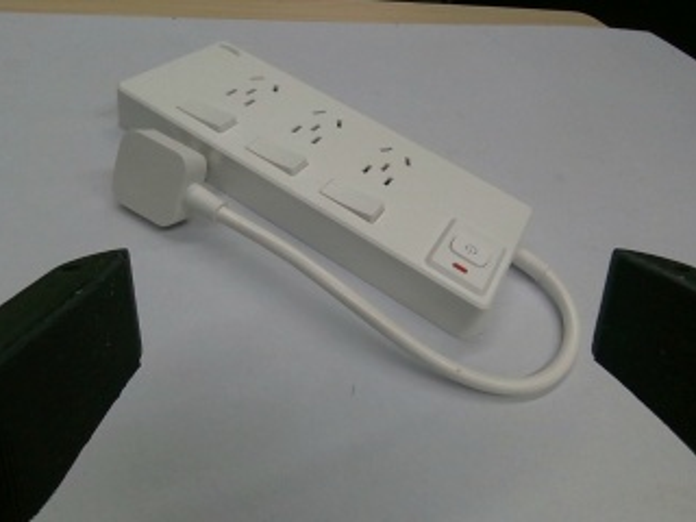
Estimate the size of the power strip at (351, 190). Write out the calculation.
True span ≈ 20.8 cm
Endpoints: (147, 74), (500, 275)
Span in the image = √((500 - 147)² + (275 - 74)²) = 406 px
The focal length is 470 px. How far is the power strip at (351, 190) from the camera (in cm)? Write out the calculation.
Depth = focal length × true span / span in the image = 470 × 20.8 / 406 = 24.1 cm
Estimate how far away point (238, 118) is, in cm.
24.3
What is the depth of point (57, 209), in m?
0.210
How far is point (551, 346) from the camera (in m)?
0.223
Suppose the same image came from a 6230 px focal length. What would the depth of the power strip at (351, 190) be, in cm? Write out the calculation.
Depth = focal length × true span / span in the image = 6230 × 20.8 / 406 = 319.2 cm
